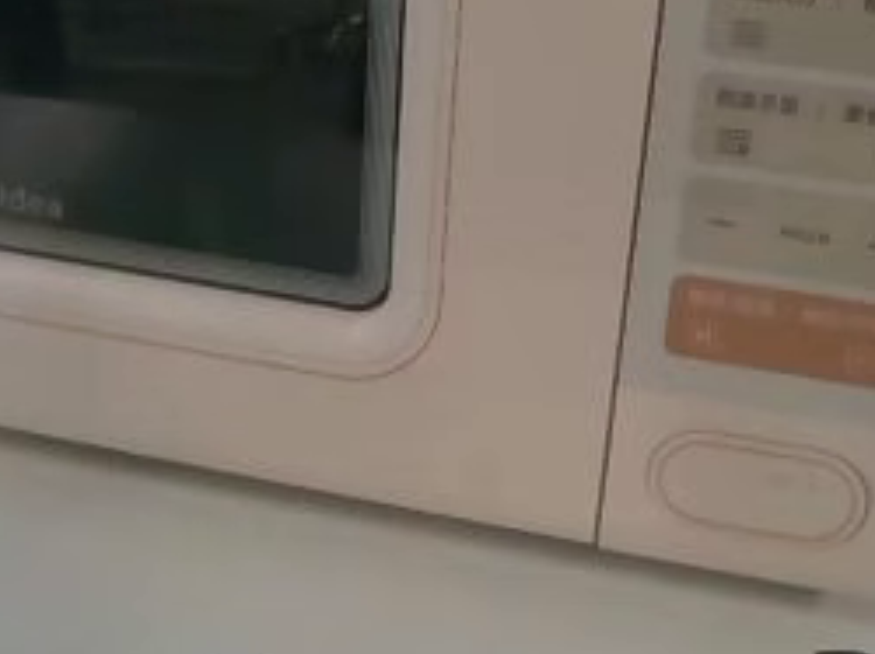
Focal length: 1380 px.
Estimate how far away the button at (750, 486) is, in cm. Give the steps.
True size ≈ 5.5 cm
Opposite edges: (654, 472), (865, 503)
Size in pixels = √((865 - 654)² + (503 - 472)²) = 213 px
Depth = focal length · true size / size in pixels = 1380 · 5.5 / 213 = 35.6 cm
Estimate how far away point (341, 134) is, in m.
0.363
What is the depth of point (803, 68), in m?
0.322
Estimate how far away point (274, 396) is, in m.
0.391
